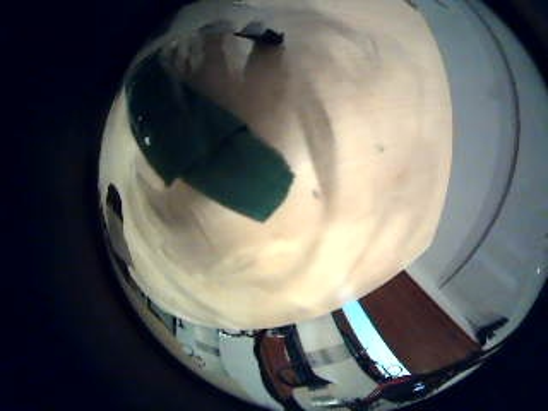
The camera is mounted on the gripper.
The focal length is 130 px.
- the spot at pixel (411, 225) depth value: 16.1 cm.
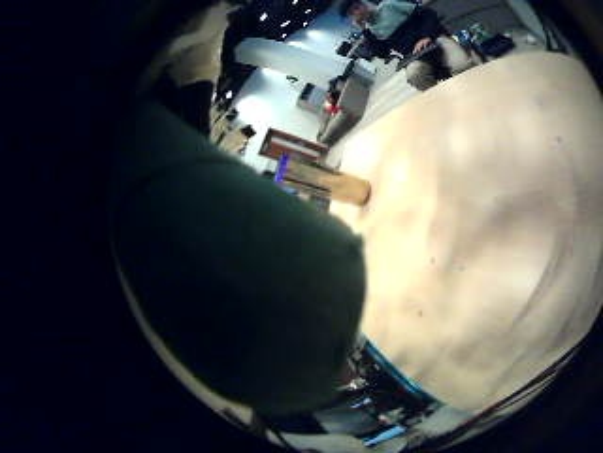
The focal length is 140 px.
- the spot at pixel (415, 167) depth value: 34.1 cm.
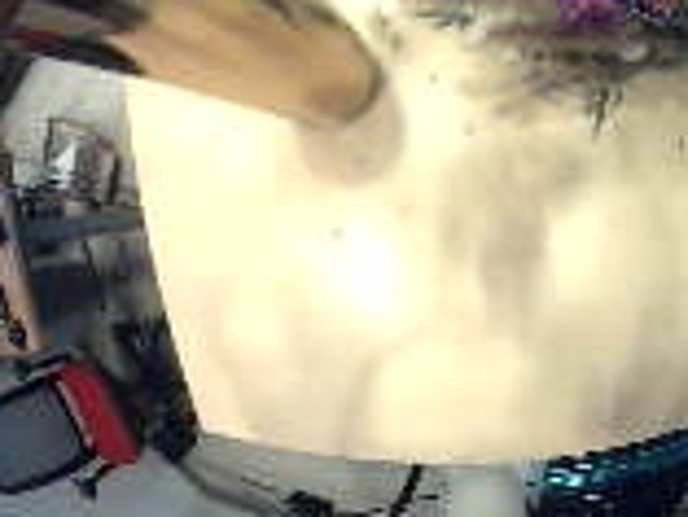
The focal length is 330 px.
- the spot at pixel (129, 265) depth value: 150.6 cm.
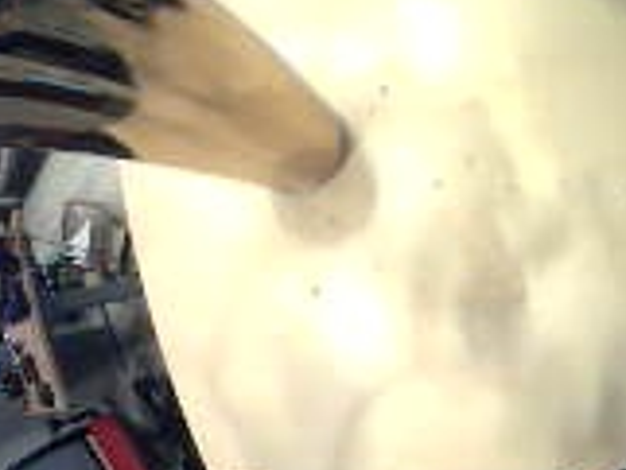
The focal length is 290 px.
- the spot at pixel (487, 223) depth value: 24.3 cm.
